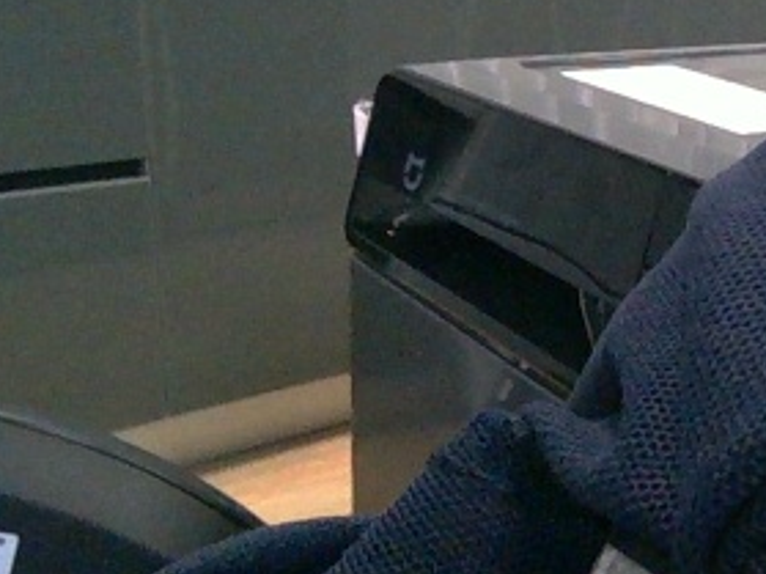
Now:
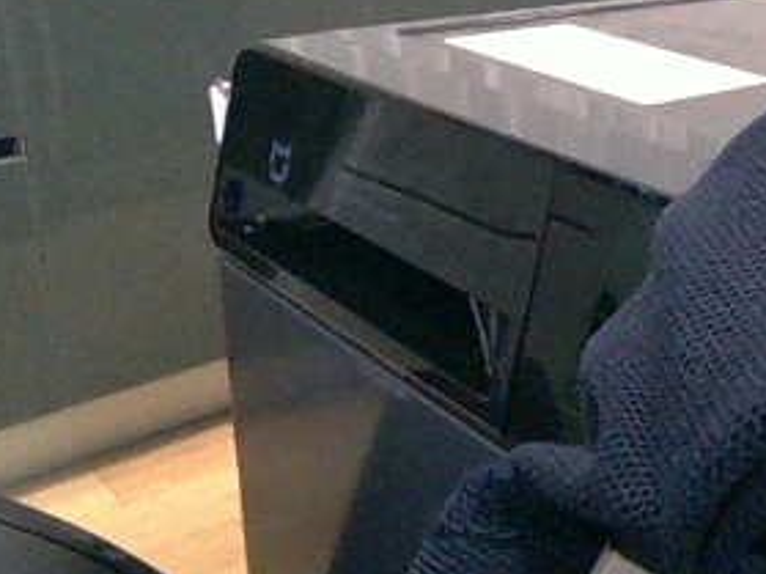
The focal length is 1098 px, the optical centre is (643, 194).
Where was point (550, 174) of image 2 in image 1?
[658, 184]
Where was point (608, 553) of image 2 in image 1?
on the gripper
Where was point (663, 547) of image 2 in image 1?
on the gripper
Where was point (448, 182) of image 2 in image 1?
[566, 191]
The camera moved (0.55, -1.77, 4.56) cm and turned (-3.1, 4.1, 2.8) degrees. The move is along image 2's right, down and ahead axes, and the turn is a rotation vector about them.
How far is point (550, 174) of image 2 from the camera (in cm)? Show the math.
In image 1: (658, 184)
Lens distortion: small
With the camera's turn undone = (658, 184) rotated by (3.1, -4.1, -2.8) degrees = (577, 126)
Parallax in y = 126 - 174 = -48 px
Pixels from centre = 126 - 194 = -68 px
Depth = (focal length * move down - pixels from centre * move ahead) / parallax = (1098 * (-1.77) - (-68) * 4.56) / (-48) = (-1943.46 - (-310.08)) / (-48) = -1633.38 / (-48) = 34.0 cm
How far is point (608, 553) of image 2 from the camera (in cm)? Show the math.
In image 1: it moves with the camera, so can't triangulate
Depth: about 7.8 cm
